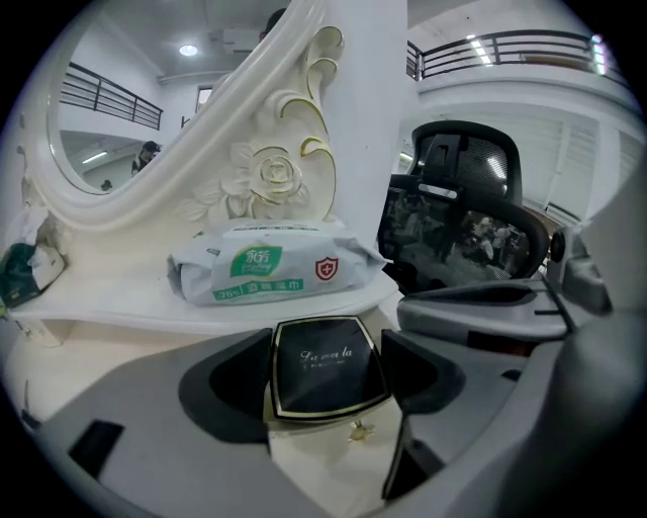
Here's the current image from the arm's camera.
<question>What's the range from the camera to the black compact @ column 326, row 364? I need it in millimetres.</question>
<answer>83 mm</answer>
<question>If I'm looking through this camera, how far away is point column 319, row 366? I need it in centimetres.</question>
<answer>8.2 cm</answer>
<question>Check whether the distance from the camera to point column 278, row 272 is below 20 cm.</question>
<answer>Yes</answer>
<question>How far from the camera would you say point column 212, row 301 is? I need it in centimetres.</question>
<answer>9.6 cm</answer>
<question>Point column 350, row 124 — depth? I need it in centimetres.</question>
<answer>20.3 cm</answer>
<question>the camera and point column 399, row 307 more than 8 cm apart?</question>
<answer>Yes</answer>
